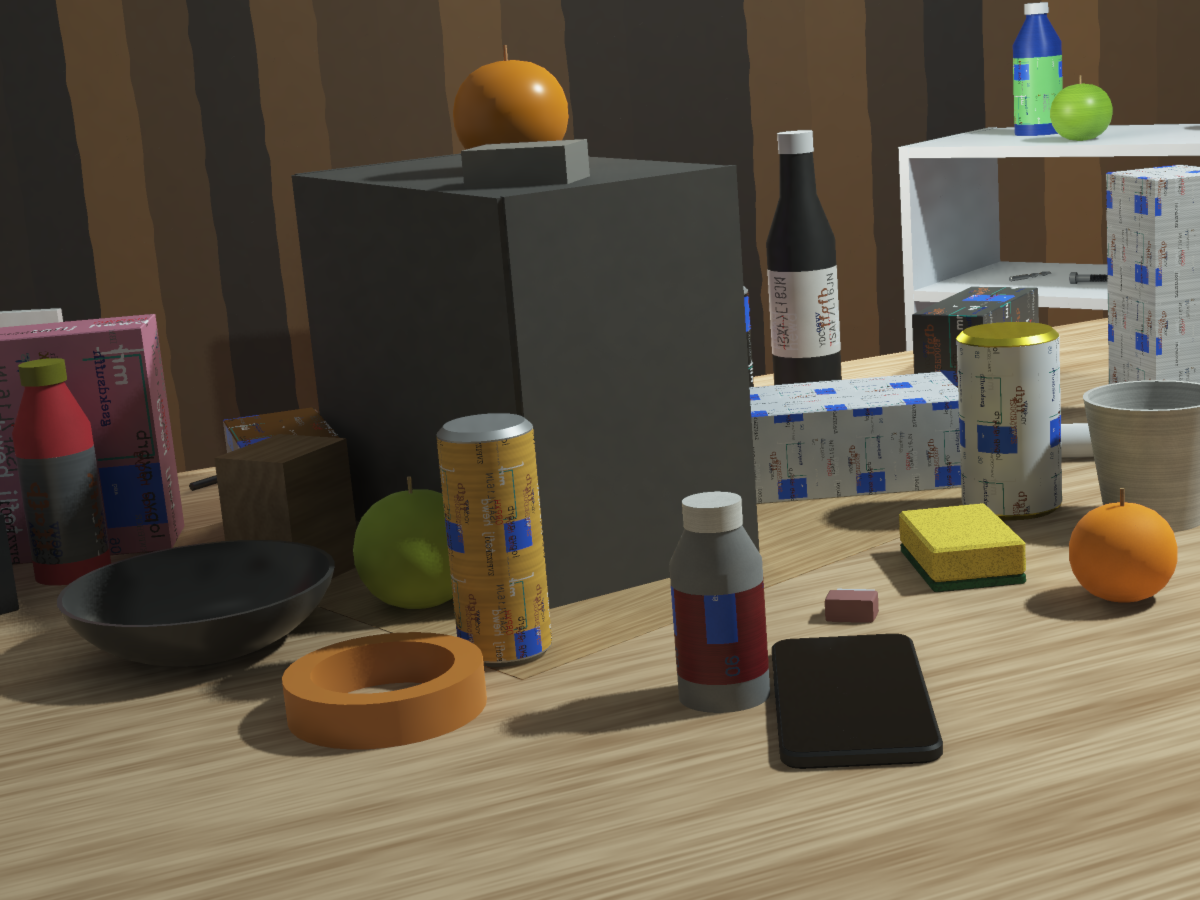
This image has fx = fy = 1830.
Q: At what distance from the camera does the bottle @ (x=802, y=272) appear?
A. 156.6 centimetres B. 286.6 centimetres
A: A
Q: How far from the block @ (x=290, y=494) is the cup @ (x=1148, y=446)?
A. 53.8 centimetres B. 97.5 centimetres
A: A
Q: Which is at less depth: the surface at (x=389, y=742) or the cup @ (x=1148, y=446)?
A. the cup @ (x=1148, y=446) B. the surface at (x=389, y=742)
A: B
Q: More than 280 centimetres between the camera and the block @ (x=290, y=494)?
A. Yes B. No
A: B
